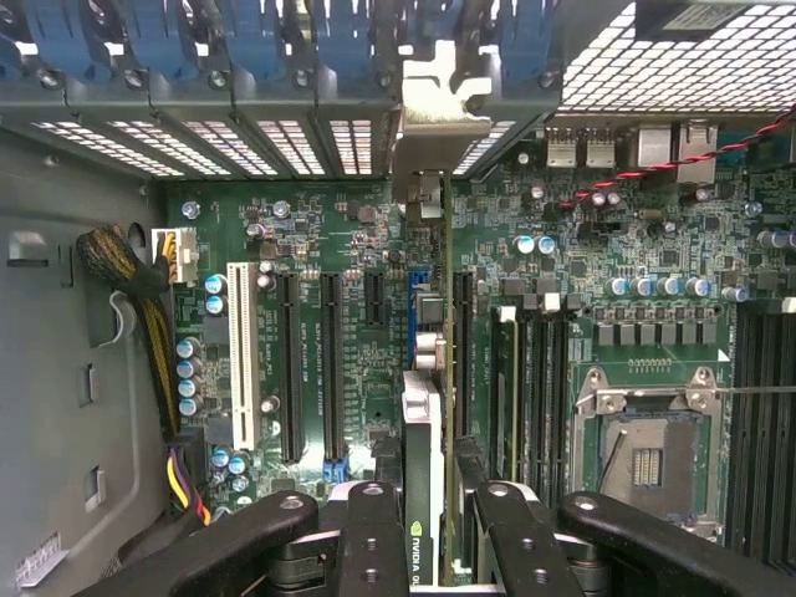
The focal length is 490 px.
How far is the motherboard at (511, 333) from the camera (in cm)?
24.1
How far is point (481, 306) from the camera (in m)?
0.236
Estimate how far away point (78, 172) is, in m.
0.169
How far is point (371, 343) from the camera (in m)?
0.236
